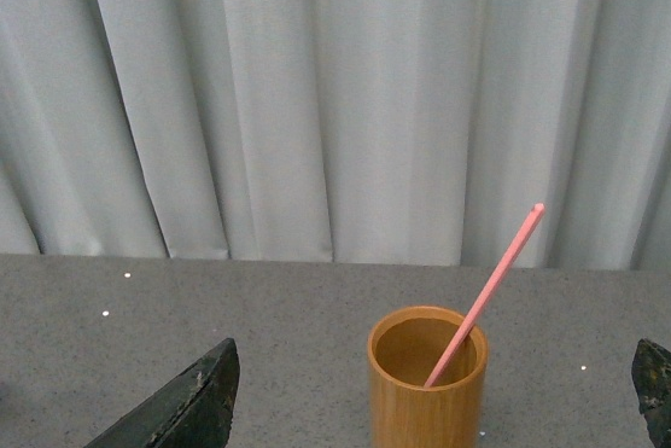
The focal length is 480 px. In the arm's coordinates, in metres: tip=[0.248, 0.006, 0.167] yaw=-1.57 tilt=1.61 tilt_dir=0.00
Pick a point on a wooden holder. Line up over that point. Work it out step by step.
Wooden holder: at (429, 412)
Where the gripper would land: below the image
Offset right in the image: about 0.013 m
Offset up in the image: about 0.133 m
Image right, in the arm's axes = (cos(yaw), sin(yaw)) = (cos(-1.57), sin(-1.57)) = (0.001, -1.000)
Image up, in the arm's axes = (-sin(yaw), cos(yaw)) = (1.000, 0.001)
Move = offset right * image right + offset up * image up = 0.013 * (0.001, -1.000) + 0.133 * (1.000, 0.001) = (0.133, -0.013) m
Target = tip + move = (0.248, 0.006) + (0.133, -0.013) = (0.381, -0.007) m
Length of the move = sqrt(0.133^2 + (-0.013)^2) = 0.134 m
Lined up before moving (within 0.02 m)? 0.134 >= 0.02, so no
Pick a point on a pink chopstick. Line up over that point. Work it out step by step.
Pink chopstick: at (483, 296)
Where the gripper would land: below the image
Offset right in the image: about 0.052 m
Offset up in the image: about 0.189 m
Image right, in the arm's axes = (cos(yaw), sin(yaw)) = (cos(-1.57), sin(-1.57)) = (0.001, -1.000)
Image up, in the arm's axes = (-sin(yaw), cos(yaw)) = (1.000, 0.001)
Move = offset right * image right + offset up * image up = 0.052 * (0.001, -1.000) + 0.189 * (1.000, 0.001) = (0.189, -0.052) m
Target = tip + move = (0.248, 0.006) + (0.189, -0.052) = (0.437, -0.046) m
Length of the move = sqrt(0.189^2 + (-0.052)^2) = 0.196 m
Lined up before moving (within 0.02 m)? 0.196 >= 0.02, so no
